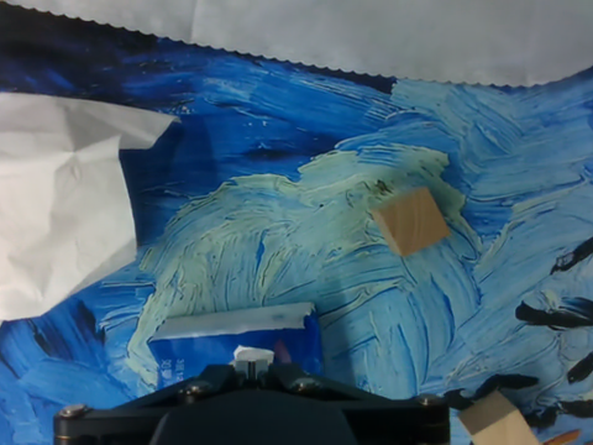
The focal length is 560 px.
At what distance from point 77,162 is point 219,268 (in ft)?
0.365

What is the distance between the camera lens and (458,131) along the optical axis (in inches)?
13.09

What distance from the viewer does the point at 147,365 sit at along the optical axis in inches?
13.05

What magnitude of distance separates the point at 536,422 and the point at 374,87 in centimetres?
22.1

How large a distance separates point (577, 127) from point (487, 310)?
0.390 feet

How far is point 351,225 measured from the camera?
333mm

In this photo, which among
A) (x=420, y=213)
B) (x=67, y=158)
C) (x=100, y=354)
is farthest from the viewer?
(x=100, y=354)

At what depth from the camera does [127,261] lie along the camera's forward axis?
0.280m

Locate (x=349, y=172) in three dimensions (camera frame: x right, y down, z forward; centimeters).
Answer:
(3.1, -3.0, 33.1)

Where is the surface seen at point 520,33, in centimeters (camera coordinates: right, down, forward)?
(12.7, -10.7, 32.5)

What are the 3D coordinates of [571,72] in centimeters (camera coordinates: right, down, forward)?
(15.7, -8.6, 33.0)

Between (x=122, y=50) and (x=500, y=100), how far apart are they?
222mm

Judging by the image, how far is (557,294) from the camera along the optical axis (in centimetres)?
34.2

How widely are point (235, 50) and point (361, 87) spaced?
0.076 m

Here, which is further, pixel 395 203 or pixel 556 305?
pixel 556 305

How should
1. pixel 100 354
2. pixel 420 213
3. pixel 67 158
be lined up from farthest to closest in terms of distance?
1. pixel 100 354
2. pixel 420 213
3. pixel 67 158

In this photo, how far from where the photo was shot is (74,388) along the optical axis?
330 millimetres

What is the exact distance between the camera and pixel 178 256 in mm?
329

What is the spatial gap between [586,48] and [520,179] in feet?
0.265

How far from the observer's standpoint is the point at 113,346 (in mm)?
330

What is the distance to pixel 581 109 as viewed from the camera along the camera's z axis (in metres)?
0.337

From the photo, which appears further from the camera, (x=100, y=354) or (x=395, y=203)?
(x=100, y=354)

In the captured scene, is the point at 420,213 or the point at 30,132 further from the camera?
the point at 420,213
